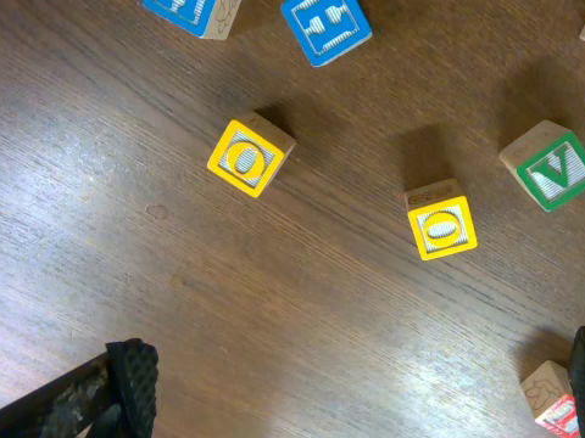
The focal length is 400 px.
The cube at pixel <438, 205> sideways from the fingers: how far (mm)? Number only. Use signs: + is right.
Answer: 45
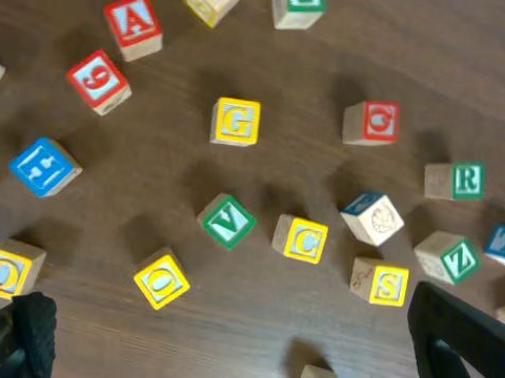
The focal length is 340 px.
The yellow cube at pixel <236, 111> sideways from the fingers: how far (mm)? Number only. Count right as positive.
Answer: 11
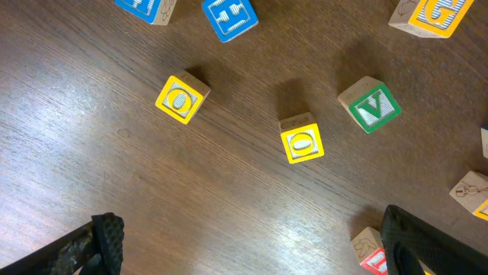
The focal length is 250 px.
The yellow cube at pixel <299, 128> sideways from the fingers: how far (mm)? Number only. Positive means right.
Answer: 45
